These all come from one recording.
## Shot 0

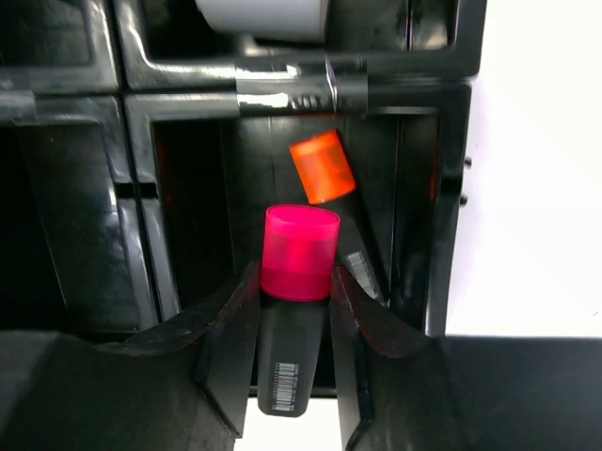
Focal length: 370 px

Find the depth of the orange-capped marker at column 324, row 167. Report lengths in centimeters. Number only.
19.1

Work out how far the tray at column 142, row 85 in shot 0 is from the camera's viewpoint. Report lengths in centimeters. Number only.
12.6

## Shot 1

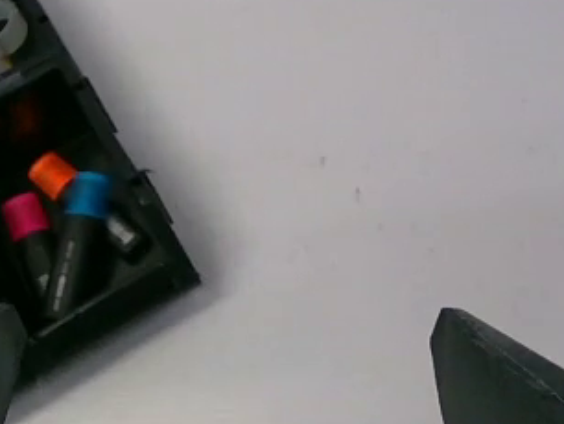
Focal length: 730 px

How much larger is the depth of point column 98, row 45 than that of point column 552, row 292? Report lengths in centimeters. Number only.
13.5

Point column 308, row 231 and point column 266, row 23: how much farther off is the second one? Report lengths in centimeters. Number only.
8.5

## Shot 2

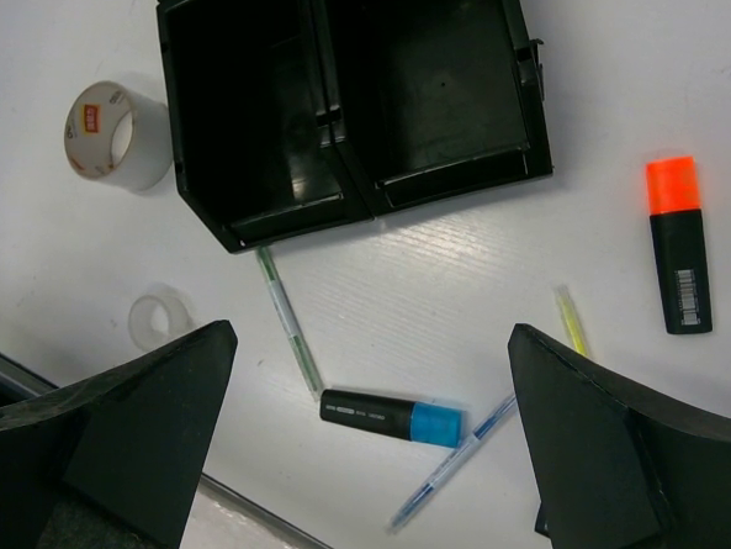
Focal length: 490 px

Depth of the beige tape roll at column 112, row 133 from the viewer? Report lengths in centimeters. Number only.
46.7

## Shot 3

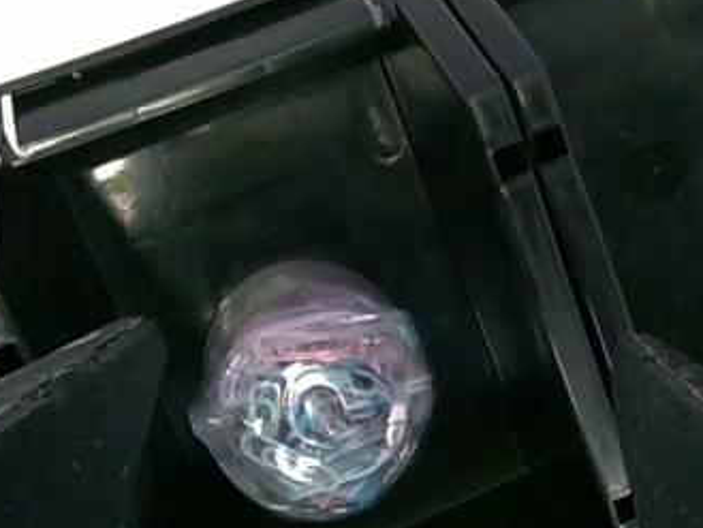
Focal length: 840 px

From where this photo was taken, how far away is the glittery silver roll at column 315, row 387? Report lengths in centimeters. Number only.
21.3

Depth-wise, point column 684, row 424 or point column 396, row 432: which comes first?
point column 684, row 424

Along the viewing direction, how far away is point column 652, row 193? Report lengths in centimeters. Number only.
26.4

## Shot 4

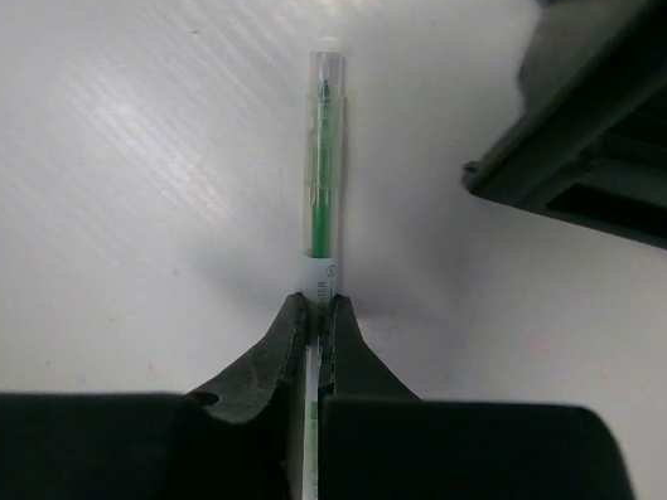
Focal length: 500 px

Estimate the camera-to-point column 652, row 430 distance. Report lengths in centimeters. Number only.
16.2

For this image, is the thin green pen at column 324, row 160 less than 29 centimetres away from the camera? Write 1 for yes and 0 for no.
1

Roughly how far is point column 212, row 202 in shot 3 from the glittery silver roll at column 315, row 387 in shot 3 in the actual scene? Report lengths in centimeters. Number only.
6.7

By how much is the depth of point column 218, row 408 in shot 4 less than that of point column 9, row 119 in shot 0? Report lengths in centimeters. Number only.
6.4

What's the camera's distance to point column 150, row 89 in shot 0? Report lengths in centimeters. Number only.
12.7

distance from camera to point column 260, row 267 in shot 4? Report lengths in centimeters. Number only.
14.8

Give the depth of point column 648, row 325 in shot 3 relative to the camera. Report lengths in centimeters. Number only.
27.2

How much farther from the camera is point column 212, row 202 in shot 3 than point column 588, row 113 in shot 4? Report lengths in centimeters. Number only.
17.5

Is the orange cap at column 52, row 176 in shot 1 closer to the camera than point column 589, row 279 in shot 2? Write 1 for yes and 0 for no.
0

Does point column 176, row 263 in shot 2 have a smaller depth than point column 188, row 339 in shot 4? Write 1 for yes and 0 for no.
0

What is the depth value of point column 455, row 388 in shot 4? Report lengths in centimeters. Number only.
16.0

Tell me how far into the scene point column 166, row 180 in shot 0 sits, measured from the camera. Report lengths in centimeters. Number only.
14.2

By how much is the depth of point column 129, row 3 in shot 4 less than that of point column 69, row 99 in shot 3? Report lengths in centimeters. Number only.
8.0

